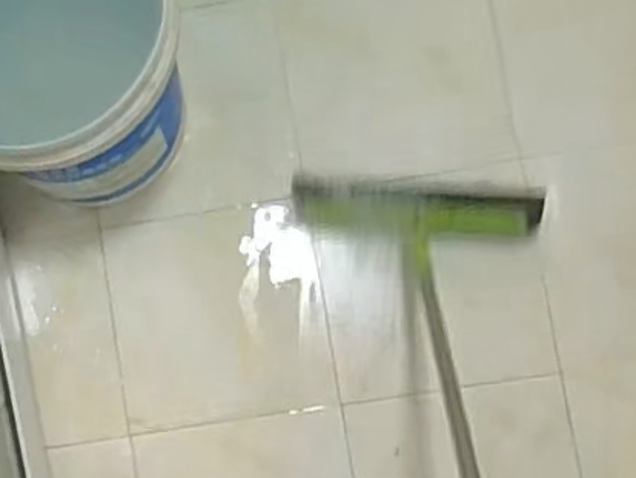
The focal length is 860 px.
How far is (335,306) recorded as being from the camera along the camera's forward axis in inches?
46.50

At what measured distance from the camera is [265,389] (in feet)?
3.867

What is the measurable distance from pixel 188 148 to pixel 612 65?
0.583 m

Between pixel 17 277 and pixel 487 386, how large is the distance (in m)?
0.658

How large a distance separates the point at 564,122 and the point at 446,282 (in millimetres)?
283

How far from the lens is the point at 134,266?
3.925 feet

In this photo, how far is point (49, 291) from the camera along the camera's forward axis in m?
1.170

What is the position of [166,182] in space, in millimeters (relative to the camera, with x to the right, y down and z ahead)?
(-215, -80, 1208)

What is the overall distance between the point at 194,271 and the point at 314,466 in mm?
317

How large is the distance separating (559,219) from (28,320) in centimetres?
73.2

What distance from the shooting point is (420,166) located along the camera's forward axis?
1213mm

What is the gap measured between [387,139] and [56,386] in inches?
22.60

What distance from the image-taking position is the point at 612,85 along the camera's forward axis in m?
1.251

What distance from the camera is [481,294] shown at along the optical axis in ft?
3.818

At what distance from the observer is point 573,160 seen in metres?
1.224

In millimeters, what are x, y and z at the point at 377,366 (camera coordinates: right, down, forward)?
(77, 174, 1170)

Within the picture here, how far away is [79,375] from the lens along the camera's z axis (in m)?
1.158

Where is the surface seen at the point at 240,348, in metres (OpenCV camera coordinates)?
(-0.109, 0.152, 1.182)
